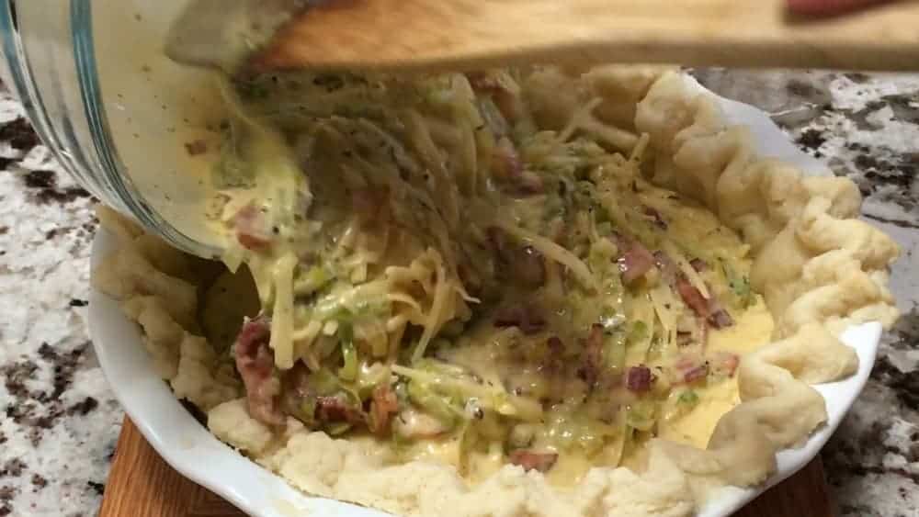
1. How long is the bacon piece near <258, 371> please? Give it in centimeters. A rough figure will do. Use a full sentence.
Measured along its longest side, the bacon piece near <258, 371> is about 3 cm.
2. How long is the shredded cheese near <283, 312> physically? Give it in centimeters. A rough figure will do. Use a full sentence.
In real life, the shredded cheese near <283, 312> is about 4 cm long.
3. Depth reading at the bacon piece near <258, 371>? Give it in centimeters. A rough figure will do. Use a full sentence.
The image puts the bacon piece near <258, 371> at a depth of 48 cm.
